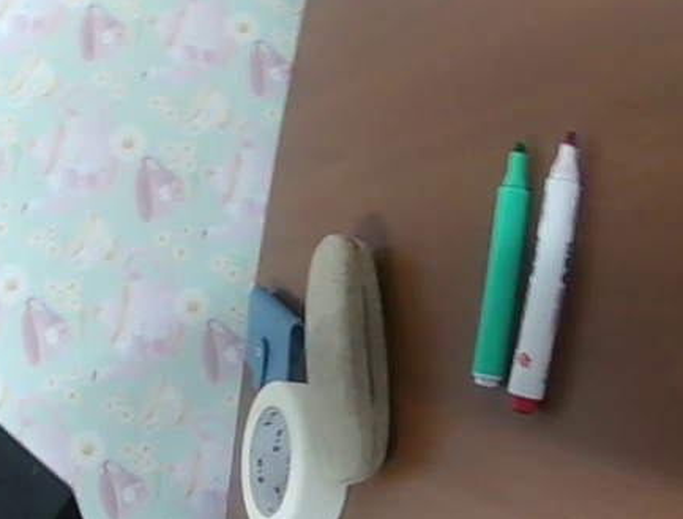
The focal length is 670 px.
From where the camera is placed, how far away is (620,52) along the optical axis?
28.3 centimetres

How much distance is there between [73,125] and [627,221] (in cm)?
55.8

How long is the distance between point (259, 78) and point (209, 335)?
0.290m

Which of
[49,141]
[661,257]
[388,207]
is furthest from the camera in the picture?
[49,141]

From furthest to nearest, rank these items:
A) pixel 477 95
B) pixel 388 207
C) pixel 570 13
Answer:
pixel 388 207
pixel 477 95
pixel 570 13

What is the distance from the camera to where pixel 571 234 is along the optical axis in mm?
287

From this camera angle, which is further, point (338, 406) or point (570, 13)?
point (338, 406)

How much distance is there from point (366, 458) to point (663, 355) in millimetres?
199

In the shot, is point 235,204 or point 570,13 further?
point 235,204

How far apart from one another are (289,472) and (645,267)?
0.294 meters

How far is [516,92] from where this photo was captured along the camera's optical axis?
349 mm

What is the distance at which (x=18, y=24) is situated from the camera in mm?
609

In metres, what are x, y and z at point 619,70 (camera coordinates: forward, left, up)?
(0.282, -0.127, 0.093)

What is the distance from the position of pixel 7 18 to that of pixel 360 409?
556 millimetres

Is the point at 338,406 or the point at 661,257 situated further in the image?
the point at 338,406

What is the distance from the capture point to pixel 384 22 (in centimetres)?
51.0

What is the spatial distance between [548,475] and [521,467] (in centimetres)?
1.8

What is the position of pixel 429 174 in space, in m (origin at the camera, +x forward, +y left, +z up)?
(0.412, -0.054, 0.054)

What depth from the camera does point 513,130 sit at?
0.345 meters

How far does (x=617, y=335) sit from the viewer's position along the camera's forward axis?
10.24 inches

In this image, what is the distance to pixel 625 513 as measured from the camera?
23.4 centimetres

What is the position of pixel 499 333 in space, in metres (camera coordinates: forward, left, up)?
(0.311, -0.075, -0.034)

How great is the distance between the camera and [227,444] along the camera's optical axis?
702mm
